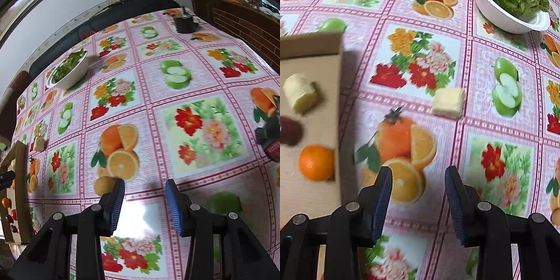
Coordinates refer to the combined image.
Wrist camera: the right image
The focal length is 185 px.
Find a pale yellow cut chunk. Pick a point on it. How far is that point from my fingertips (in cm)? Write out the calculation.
Where the fingertips would meet: at (417, 172), depth ≈ 13.1 cm
Pale yellow cut chunk: at (447, 101), depth ≈ 17.8 cm
Ahead = object depth − fingertip depth = 17.8 − 13.1 = 4.7 cm
Right of the fingertips ≈ 2.9 cm
Down from the fingertips ≈ -5.6 cm
Distance = √(ahead² + right² + down²) = √(4.7² + 2.9² + (-5.6)²) = 7.9 cm
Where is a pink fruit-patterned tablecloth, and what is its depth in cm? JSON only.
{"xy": [487, 77], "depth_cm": 22.2}
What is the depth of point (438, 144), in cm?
19.2
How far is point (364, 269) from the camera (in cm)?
14.4
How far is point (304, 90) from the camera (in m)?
0.15
